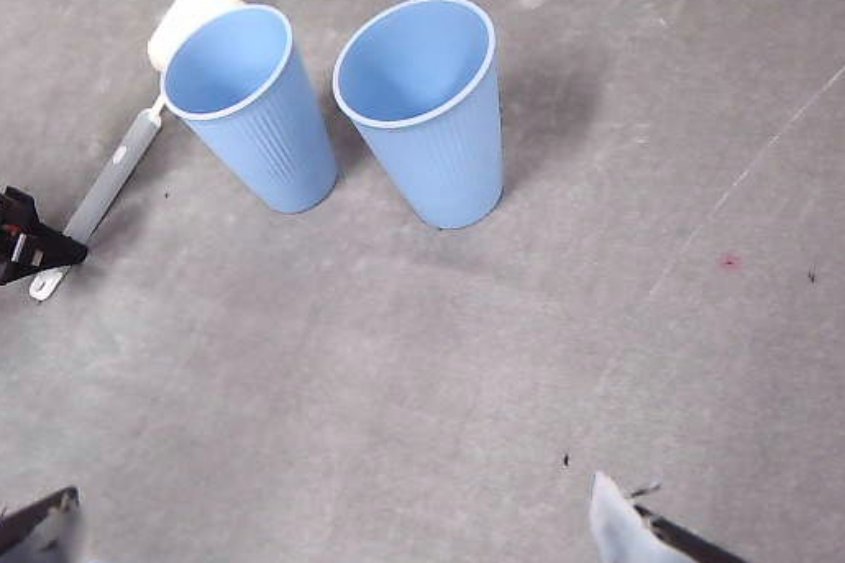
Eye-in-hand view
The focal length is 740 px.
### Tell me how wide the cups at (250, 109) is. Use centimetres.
about 7.3cm

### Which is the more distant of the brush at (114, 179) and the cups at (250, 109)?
the brush

